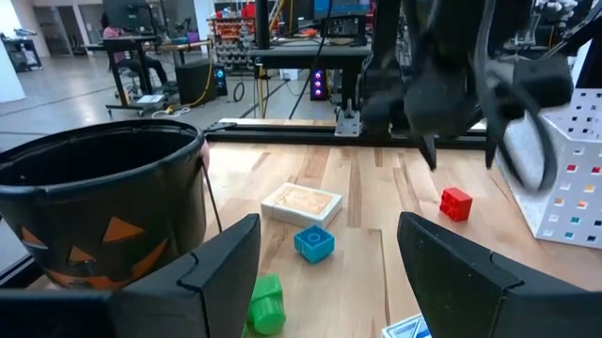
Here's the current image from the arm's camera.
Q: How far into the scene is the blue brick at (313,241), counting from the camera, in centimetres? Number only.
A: 33.0
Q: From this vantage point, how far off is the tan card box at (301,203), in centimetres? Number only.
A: 40.5
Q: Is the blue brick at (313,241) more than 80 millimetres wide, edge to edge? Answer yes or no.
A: no
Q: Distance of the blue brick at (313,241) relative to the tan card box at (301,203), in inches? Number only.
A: 3.3
